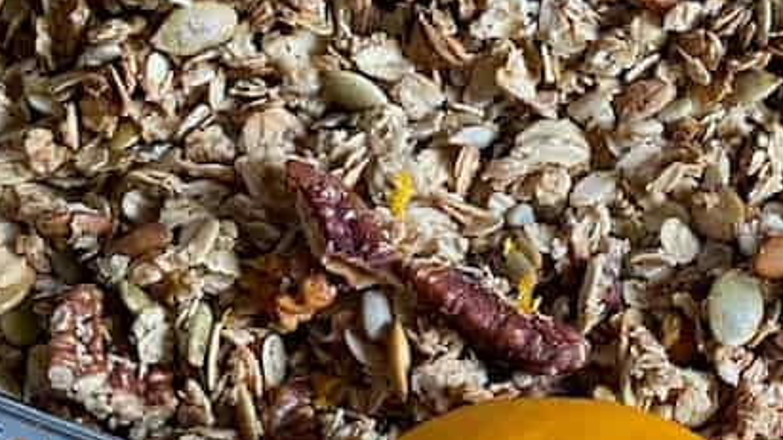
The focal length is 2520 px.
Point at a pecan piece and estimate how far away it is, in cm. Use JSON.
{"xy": [496, 320], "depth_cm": 36.4}
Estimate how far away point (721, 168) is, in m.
0.383
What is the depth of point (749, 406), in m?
0.365
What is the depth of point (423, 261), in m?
0.370
